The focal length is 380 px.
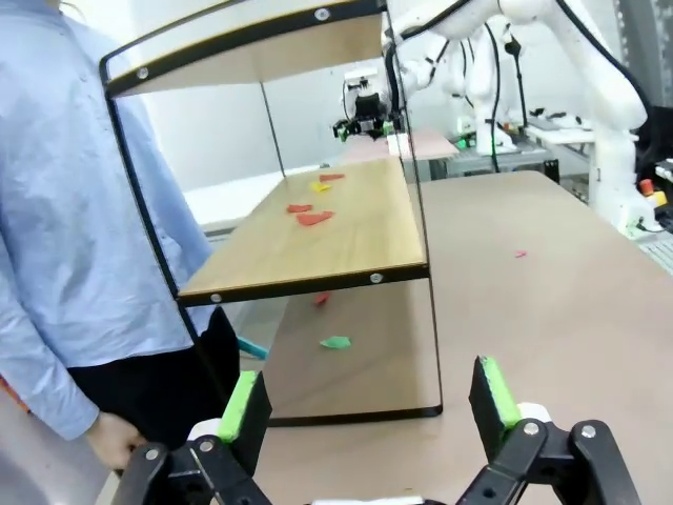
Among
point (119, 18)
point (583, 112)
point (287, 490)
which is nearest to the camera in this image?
point (287, 490)

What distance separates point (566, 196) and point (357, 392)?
688mm

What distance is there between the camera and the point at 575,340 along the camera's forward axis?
1.205 ft

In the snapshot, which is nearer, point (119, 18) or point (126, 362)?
point (126, 362)

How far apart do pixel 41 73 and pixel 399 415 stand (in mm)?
533

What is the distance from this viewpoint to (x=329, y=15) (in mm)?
193

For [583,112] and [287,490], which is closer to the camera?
[287,490]

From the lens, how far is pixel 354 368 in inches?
16.28

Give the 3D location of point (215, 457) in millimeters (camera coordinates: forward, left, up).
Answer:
(86, 31, -51)

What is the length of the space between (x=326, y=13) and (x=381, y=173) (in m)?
0.34

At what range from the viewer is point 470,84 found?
5.673 feet

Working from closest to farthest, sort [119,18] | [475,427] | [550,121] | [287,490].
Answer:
[287,490] < [475,427] < [119,18] < [550,121]

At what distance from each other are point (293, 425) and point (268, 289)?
0.514ft

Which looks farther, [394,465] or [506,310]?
[506,310]

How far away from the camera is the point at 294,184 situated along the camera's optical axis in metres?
0.56

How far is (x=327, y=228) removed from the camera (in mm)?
361

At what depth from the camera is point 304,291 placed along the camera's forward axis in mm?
281

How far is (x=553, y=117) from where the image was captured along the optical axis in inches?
87.93

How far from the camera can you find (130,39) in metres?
1.49

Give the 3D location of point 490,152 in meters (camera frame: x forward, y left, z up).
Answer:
(1.800, -0.792, 0.546)

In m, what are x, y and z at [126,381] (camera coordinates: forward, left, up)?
(0.411, 0.263, -0.154)

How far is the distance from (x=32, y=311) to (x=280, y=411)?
12.01 inches

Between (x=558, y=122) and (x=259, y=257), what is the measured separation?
7.969ft
